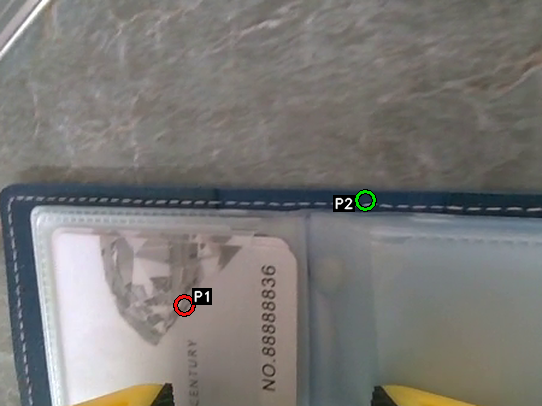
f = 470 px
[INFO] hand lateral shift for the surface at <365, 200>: 17 mm to the right
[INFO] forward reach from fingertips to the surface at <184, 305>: 15 mm
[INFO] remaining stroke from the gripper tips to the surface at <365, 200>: 13 mm
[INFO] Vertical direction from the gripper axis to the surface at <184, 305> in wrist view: Up
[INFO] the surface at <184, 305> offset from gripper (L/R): 19 mm to the left
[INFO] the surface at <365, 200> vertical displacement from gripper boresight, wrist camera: 38 mm up
